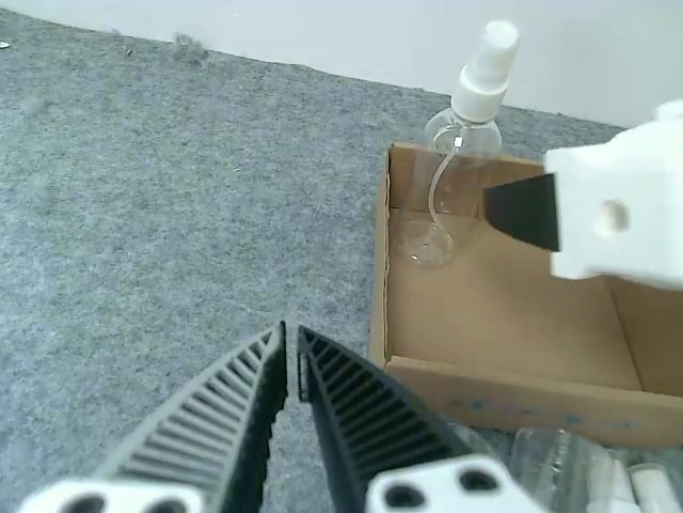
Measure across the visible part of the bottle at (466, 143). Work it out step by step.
Real span ~ 3.8 cm
Opposite edges: (426, 127), (494, 155)
Span in pixels = sqrt((494 - 426)**2 + (155 - 127)**2) = 74 px
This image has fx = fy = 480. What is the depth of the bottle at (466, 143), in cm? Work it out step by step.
Depth = focal length * real span / span in pixels = 480 * 3.8 / 74 = 24.6 cm
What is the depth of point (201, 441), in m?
0.085
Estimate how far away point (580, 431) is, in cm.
23.1
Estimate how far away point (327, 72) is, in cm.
44.5
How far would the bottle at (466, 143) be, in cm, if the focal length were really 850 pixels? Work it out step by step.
Depth = focal length * real span / span in pixels = 850 * 3.8 / 74 = 43.6 cm
